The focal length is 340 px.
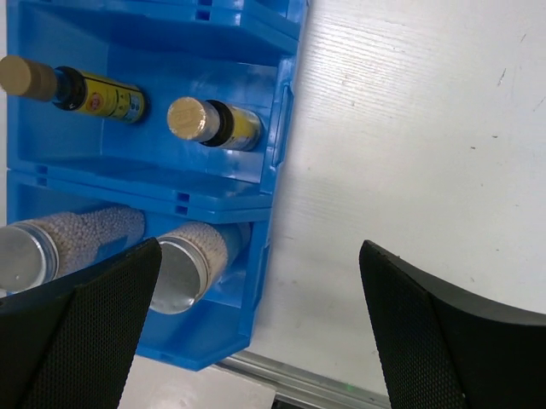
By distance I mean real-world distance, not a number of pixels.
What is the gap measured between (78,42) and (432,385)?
1.257 feet

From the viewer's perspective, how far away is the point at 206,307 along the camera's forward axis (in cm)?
39.9

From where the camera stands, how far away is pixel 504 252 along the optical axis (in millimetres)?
342

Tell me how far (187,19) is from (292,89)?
10.6 cm

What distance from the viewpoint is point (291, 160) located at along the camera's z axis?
0.364m

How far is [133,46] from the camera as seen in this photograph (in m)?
0.363

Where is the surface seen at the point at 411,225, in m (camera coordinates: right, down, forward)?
(0.147, 0.017, 0.354)

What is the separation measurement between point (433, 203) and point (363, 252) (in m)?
0.240

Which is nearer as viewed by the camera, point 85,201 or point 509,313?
point 509,313

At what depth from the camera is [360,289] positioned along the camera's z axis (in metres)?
0.376

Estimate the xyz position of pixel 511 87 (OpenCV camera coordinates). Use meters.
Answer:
(0.228, -0.117, 0.316)

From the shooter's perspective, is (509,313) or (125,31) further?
(125,31)

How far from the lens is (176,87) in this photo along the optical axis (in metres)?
0.369

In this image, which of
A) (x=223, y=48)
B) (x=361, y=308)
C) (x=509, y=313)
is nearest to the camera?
(x=509, y=313)

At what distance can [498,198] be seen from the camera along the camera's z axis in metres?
0.335

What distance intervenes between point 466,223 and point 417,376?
0.993 ft

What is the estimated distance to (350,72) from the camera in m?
0.339
